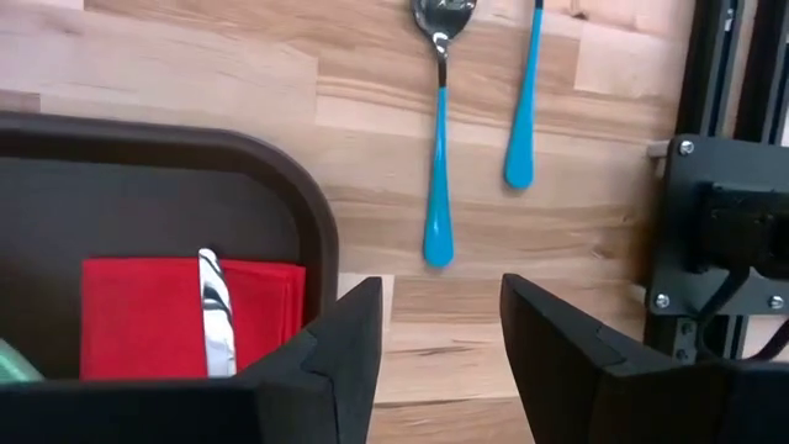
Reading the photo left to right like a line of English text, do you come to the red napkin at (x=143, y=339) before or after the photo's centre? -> Before
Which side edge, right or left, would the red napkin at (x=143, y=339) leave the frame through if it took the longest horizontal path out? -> Right
